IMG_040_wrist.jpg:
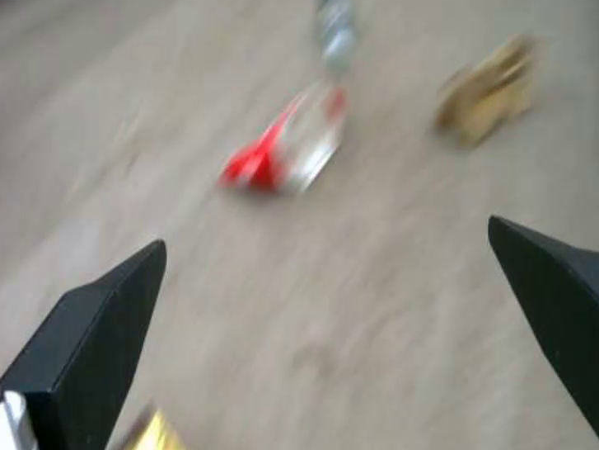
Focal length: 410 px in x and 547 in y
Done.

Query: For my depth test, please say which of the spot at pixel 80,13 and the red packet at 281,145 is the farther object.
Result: I'd go with the spot at pixel 80,13.
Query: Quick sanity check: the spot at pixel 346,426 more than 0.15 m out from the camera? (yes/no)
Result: yes
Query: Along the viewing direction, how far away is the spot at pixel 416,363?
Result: Looks like 0.401 m.
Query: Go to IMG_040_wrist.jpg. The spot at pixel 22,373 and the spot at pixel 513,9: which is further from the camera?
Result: That would be the spot at pixel 513,9.
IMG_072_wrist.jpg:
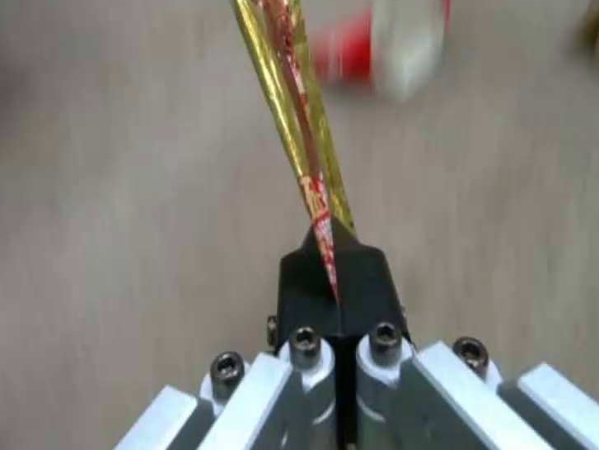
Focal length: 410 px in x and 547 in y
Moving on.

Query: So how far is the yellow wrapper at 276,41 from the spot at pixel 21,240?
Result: approx 0.282 m
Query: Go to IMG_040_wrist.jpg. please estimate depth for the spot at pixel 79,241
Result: The spot at pixel 79,241 sits about 0.506 m away.
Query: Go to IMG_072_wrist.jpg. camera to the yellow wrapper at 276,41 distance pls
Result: Estimated at 0.112 m.
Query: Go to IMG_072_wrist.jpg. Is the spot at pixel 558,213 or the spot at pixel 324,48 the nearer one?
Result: The spot at pixel 558,213 sits closer.
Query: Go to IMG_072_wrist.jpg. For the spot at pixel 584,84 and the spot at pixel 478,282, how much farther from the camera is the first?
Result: 0.107 m.
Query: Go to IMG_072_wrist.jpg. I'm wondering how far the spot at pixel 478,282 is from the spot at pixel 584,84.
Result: Approximately 0.228 m.
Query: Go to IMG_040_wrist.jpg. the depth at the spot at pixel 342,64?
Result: Its depth is about 0.783 m.
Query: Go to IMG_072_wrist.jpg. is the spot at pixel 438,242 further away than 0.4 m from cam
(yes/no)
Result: no
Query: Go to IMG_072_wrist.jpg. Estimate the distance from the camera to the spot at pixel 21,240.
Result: Somewhere near 0.303 m.
